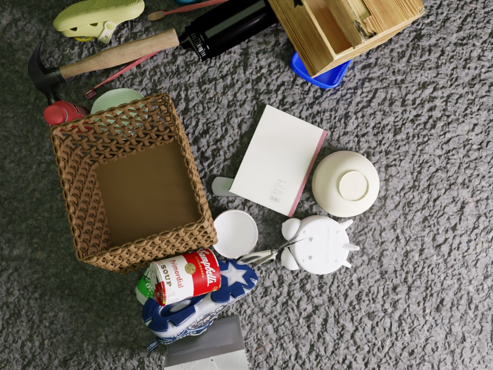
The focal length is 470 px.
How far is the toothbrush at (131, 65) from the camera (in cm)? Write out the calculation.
Edge pixels: (85, 97), (154, 52)
Real size across the view ≈ 17.7 cm
Size in pixels = √((154 - 85)² + (97 - 52)²) = 82 px
Distance from the camera = focal length × real size / size in pixels = 470 × 17.7 / 82 = 101.5 cm
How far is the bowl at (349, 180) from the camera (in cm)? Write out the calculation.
Edge pixels: (311, 183), (379, 183)
Real size across the view ≈ 14.8 cm
Size in pixels = 379 - 311 = 68 px
Distance from the camera = focal length × real size / size in pixels = 470 × 14.8 / 68 = 102.3 cm
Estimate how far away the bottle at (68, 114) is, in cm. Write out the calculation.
Edge pixels: (44, 119), (85, 108)
Real size across the view ≈ 8.3 cm
Size in pixels = √((85 - 44)² + (119 - 108)²) = 42 px
Distance from the camera = focal length × real size / size in pixels = 470 × 8.3 / 42 = 92.9 cm
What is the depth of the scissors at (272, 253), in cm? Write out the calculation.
Edge pixels: (236, 262), (312, 238)
Real size across the view ≈ 16.8 cm
Size in pixels = √((312 - 236)² + (262 - 238)²) = 80 px
Distance from the camera = focal length × real size / size in pixels = 470 × 16.8 / 80 = 98.7 cm
